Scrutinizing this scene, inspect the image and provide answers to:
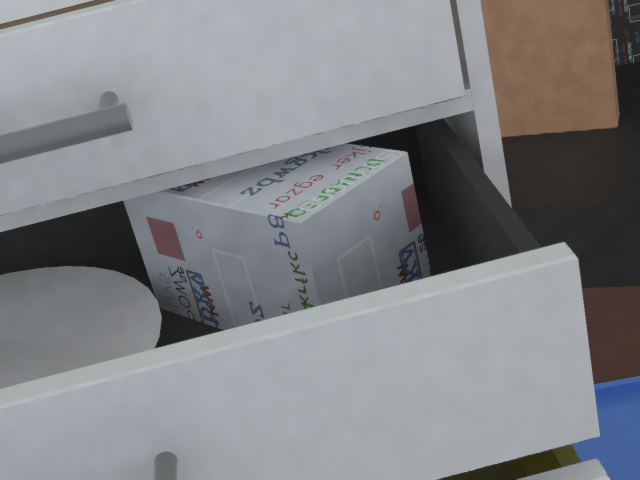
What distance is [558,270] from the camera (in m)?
0.331

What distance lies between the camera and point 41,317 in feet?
1.708

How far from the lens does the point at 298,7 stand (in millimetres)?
419

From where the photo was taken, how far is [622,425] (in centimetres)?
64.6

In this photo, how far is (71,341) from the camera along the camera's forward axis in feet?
1.636

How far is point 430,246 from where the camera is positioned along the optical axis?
20.28 inches

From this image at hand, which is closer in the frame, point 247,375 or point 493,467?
point 247,375

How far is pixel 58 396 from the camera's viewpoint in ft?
1.074

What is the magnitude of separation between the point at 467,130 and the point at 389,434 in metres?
0.188

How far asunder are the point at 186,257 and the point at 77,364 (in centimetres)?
7.2

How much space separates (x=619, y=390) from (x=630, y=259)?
1.759m

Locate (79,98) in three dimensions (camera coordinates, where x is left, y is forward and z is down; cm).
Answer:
(10.0, 42.3, -5.9)

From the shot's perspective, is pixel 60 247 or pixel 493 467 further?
pixel 60 247

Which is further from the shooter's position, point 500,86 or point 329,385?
point 500,86

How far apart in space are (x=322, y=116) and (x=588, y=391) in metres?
0.165

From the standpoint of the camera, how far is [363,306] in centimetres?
33.1

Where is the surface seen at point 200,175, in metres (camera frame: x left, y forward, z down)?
(0.054, 0.457, -0.029)
